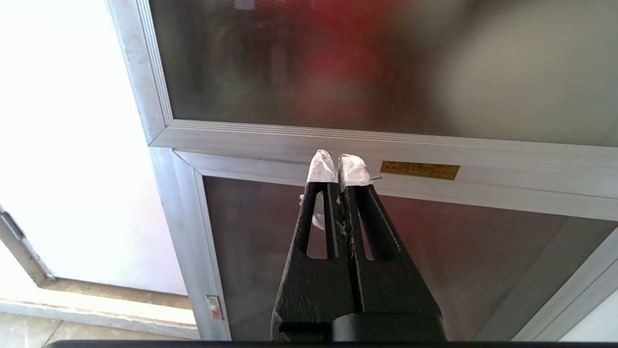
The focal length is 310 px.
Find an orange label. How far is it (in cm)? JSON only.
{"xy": [418, 169], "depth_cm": 36.4}
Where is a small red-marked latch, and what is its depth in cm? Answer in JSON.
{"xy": [213, 306], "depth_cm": 60.4}
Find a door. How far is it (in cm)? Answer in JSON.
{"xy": [314, 63], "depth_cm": 32.4}
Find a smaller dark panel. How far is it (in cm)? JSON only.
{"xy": [458, 252], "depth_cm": 44.6}
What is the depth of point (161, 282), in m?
0.984
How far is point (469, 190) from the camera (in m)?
0.373
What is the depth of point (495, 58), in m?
0.304
